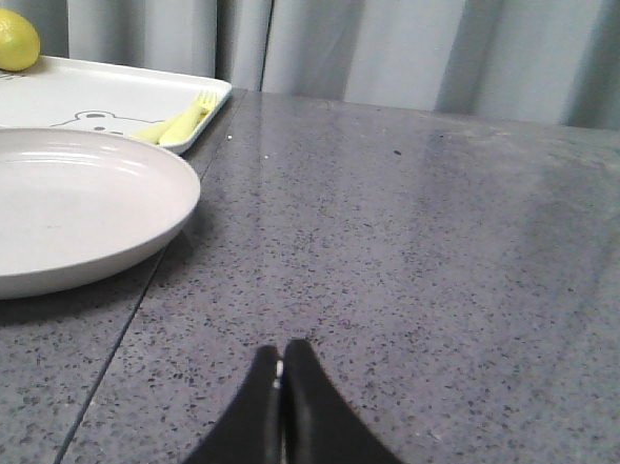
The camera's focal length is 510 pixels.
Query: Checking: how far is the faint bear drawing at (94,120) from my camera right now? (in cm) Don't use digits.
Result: Forty-eight centimetres.
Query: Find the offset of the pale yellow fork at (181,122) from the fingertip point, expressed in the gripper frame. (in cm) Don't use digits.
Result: Nine centimetres left; one centimetre up; thirty-seven centimetres forward.
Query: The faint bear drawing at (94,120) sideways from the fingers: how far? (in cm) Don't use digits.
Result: Seventeen centimetres left.
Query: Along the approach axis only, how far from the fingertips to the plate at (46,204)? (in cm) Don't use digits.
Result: Twenty-one centimetres.
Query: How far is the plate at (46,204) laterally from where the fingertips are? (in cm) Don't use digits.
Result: Fourteen centimetres left.
